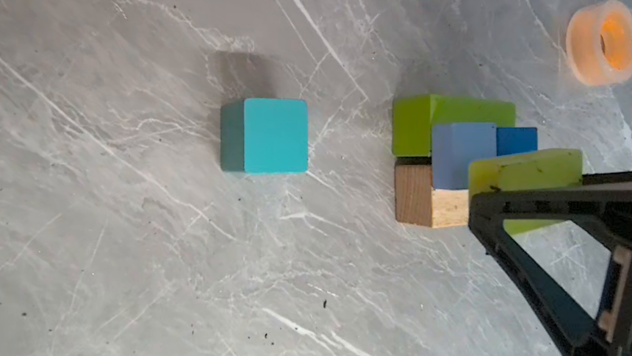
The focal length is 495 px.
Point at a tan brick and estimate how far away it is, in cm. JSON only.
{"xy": [428, 205], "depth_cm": 24.8}
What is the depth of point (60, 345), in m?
0.200
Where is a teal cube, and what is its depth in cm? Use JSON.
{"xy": [263, 135], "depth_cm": 20.6}
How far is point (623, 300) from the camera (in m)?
0.145
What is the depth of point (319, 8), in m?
0.254
